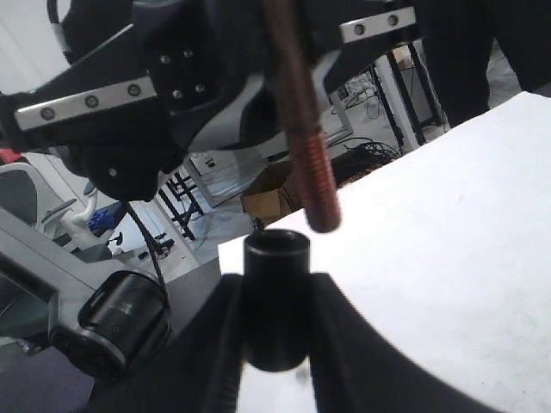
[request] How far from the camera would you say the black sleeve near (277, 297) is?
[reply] Around 0.105 m.
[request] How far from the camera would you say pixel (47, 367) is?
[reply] Around 0.624 m.
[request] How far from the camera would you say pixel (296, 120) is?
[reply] Around 0.097 m.
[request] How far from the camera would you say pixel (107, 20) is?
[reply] Around 0.185 m.
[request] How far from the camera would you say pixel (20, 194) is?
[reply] Around 2.237 m.
